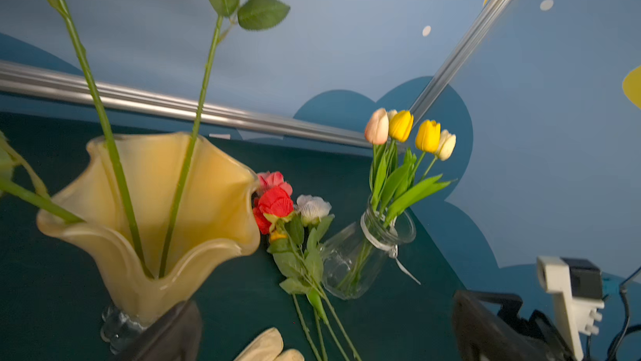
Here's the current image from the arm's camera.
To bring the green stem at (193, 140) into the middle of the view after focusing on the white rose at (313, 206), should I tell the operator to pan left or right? Left
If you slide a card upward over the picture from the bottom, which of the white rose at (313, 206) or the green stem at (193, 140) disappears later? The green stem
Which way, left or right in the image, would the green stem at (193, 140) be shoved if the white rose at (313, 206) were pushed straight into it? Left
